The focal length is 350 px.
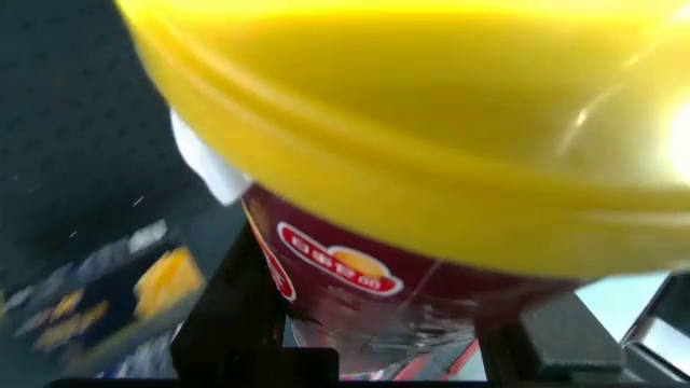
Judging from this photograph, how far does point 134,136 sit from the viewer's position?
39.2 cm

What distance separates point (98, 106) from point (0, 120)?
0.07 metres

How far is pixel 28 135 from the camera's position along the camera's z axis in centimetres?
32.5

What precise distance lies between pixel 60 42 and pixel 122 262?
0.20 meters

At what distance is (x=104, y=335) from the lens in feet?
1.20

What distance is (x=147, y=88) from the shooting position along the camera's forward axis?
374 mm

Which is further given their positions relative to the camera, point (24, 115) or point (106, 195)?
point (106, 195)

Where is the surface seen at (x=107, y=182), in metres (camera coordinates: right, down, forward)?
(-0.269, -0.017, 0.395)

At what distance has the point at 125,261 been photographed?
0.34 metres

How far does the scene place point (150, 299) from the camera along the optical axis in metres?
0.38

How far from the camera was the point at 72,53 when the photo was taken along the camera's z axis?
0.31 metres

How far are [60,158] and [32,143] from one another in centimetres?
2.7

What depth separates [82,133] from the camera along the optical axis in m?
0.35

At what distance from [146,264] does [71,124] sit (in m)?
0.16

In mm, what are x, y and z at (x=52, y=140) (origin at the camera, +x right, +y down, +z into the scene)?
(-286, -56, 340)

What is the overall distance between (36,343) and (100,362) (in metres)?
0.06

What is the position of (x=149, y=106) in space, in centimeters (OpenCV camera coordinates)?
(-21.6, -10.1, 38.5)

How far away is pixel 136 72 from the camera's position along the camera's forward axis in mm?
359

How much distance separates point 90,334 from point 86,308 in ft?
0.12

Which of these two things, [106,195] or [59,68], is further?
[106,195]
